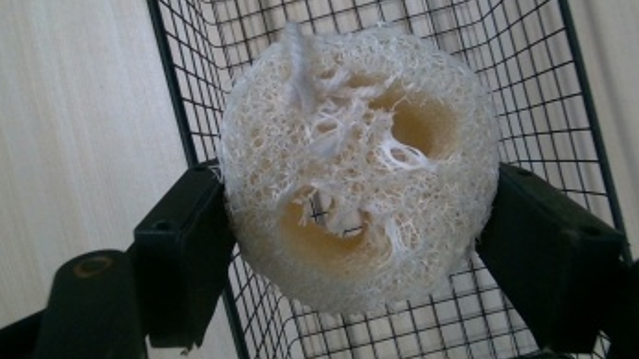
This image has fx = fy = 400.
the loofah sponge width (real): 5 centimetres
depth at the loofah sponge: 7 centimetres
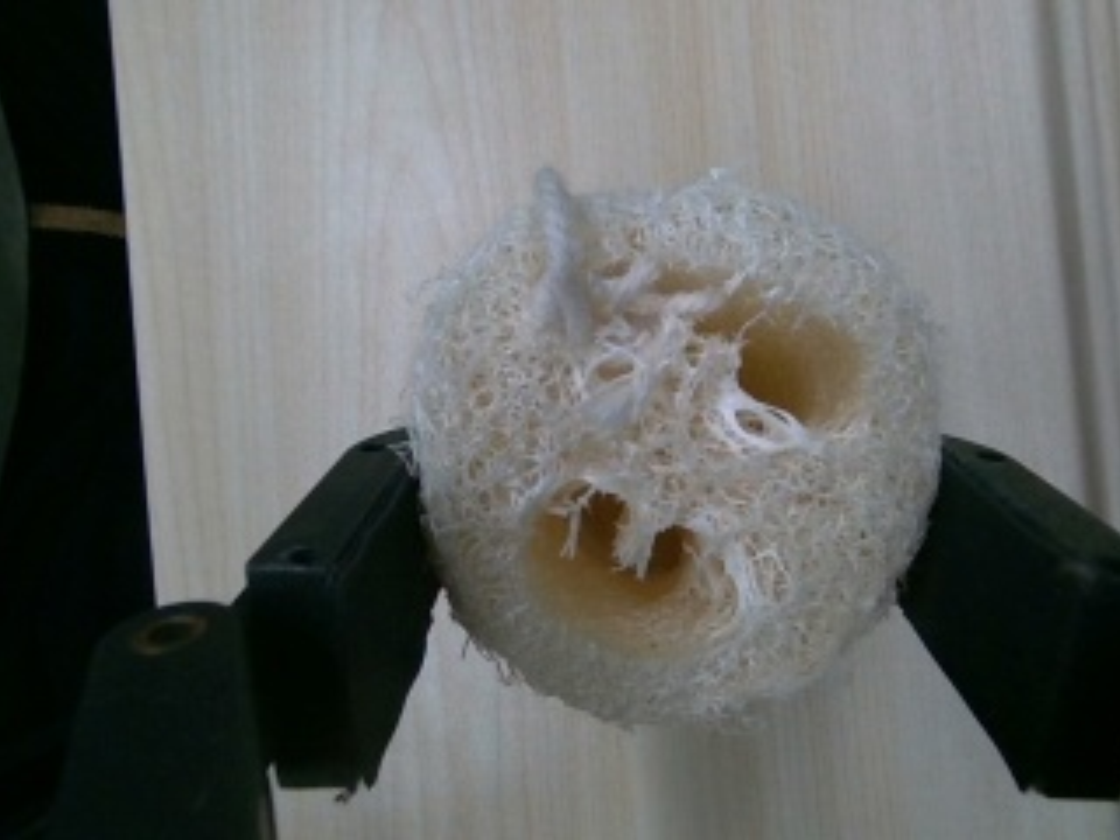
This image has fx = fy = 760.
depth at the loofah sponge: 7 centimetres
